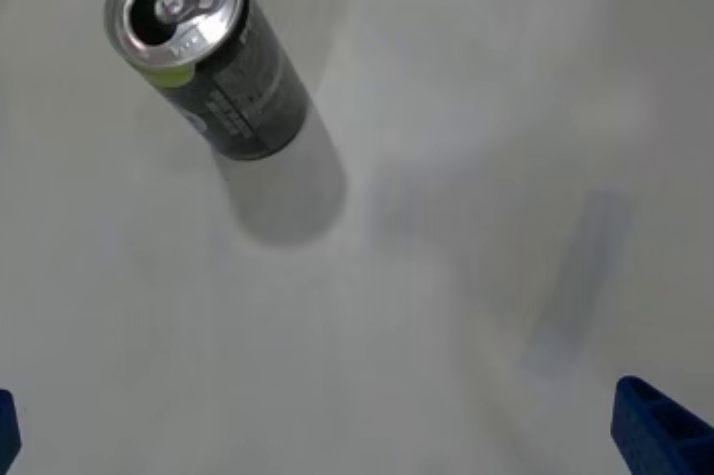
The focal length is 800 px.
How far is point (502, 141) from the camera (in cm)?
35.2
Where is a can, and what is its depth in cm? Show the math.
Location: (189, 23)
Opposite edges: (166, 96), (258, 4)
Span in the image = √((258 - 166)² + (96 - 4)²) = 130 px
Real span ≈ 4.8 cm
Distance = focal length × real span / span in the image = 800 × 4.8 / 130 = 29.5 cm
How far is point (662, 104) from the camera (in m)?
0.342
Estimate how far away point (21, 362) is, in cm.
36.9
